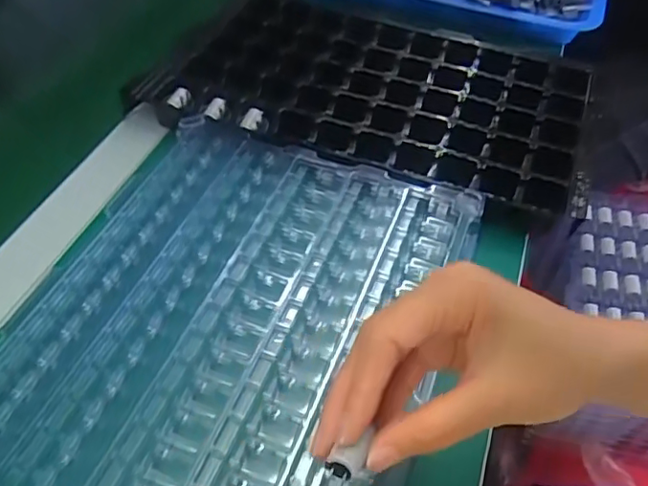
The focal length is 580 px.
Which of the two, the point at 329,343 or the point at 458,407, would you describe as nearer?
the point at 458,407

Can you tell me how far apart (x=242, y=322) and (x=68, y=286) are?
108 mm

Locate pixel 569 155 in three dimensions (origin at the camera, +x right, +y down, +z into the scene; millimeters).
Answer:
(187, -66, 432)

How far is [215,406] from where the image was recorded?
1.013 ft

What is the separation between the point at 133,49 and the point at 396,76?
1086 millimetres

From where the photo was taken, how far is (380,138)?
1.458 ft

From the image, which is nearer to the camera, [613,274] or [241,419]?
[241,419]

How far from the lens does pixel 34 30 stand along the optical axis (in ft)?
4.463

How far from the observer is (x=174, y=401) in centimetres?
30.9

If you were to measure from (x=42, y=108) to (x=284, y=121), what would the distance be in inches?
52.22

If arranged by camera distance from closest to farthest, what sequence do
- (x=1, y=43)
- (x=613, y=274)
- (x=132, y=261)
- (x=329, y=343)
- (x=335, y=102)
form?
(x=329, y=343) < (x=132, y=261) < (x=335, y=102) < (x=613, y=274) < (x=1, y=43)

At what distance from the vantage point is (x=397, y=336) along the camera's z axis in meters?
0.207

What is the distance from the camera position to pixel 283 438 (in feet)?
0.982

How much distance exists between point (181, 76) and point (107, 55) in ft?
3.480

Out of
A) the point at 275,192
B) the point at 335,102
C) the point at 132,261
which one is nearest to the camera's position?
the point at 132,261

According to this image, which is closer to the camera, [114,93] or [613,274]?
[613,274]

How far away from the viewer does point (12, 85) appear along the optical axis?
4.914ft

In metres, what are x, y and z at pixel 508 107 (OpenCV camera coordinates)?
(0.152, -0.111, 0.472)

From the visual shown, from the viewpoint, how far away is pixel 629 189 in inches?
35.04

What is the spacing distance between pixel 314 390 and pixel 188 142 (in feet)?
0.746

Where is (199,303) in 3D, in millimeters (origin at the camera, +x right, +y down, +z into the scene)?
(-74, 37, 349)

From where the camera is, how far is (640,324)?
259mm

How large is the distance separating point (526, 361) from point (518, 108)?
1.034 ft
